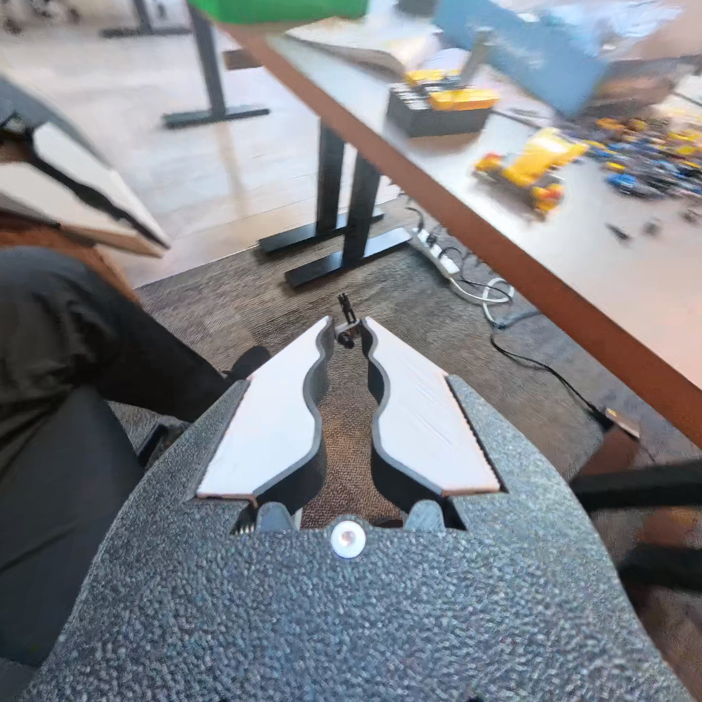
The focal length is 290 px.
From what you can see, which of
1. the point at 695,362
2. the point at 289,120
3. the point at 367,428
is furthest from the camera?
the point at 289,120

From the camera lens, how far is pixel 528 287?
244 millimetres

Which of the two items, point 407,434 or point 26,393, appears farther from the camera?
point 26,393

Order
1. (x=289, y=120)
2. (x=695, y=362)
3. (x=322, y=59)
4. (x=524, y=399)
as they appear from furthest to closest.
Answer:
(x=289, y=120) → (x=524, y=399) → (x=322, y=59) → (x=695, y=362)

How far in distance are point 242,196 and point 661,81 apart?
1.30 m

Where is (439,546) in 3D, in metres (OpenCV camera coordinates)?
(0.015, 0.034, 0.051)

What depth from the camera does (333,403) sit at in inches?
34.14

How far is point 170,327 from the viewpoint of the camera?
0.92m

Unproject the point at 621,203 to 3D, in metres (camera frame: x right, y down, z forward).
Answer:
(0.267, -0.145, 0.290)

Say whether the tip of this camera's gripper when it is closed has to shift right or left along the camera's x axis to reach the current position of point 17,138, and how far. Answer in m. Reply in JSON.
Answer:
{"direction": "left", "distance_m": 0.232}

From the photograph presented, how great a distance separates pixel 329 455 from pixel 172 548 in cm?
77.9

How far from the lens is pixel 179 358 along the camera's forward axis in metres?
0.52

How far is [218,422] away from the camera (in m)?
0.08

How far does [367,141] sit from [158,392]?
0.49 meters

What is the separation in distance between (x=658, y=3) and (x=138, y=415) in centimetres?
128.1

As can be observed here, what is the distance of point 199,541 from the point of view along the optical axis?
55mm

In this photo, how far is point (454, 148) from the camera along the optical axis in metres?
0.30

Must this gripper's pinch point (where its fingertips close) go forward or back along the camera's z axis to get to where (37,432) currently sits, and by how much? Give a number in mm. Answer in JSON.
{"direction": "forward", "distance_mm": 172}

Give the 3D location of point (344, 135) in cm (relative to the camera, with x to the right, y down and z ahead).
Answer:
(-0.7, -24.7, 33.8)

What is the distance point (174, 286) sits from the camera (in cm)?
100.1

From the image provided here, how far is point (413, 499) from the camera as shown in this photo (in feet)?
0.22

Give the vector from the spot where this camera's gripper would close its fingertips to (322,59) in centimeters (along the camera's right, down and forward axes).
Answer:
(-3.6, -35.9, 22.4)

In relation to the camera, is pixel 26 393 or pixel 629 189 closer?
pixel 629 189

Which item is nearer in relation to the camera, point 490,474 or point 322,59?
point 490,474

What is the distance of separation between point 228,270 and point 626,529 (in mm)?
1433

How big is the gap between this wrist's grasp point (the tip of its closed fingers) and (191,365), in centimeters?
49.4

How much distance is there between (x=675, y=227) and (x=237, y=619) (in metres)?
0.43
